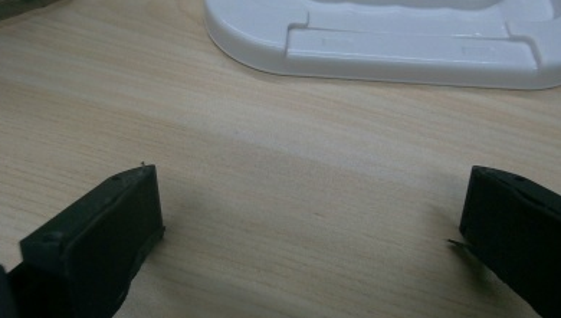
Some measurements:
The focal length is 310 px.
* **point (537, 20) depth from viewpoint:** 5.0 inches
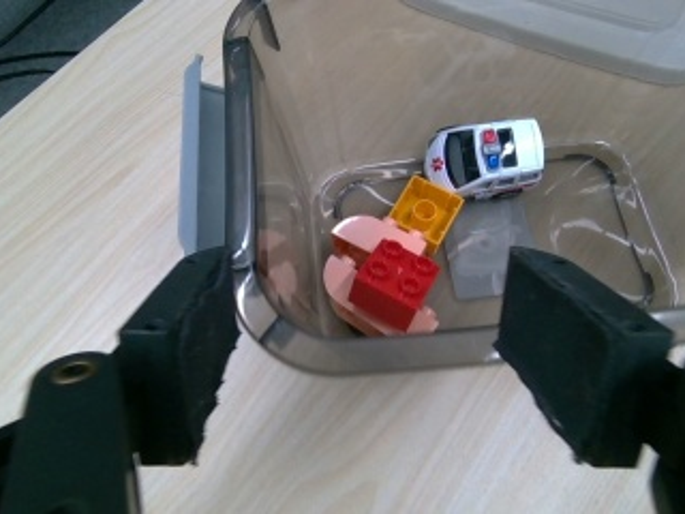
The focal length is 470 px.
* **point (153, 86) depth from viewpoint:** 13.3 inches
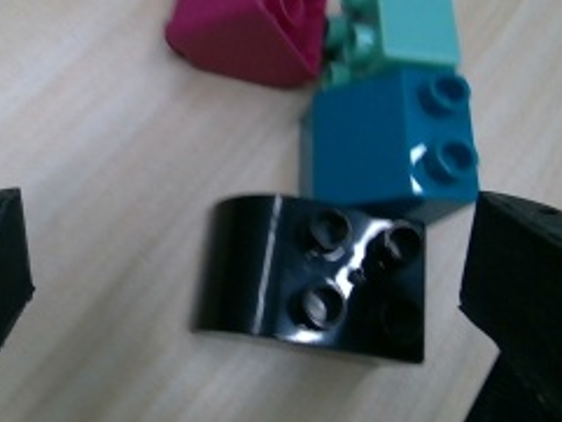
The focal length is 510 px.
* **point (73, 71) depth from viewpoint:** 5.2 inches
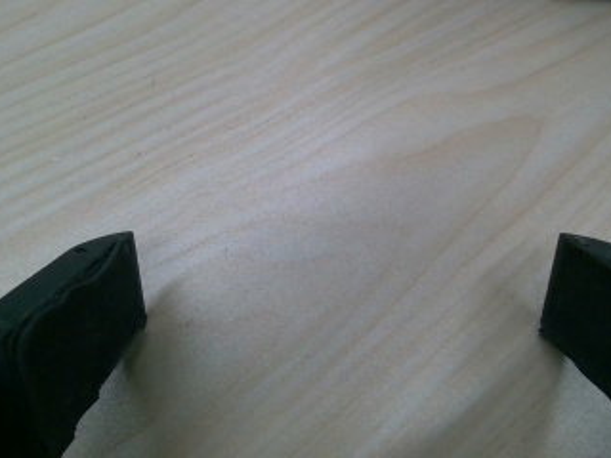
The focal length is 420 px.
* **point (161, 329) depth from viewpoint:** 3.8 inches
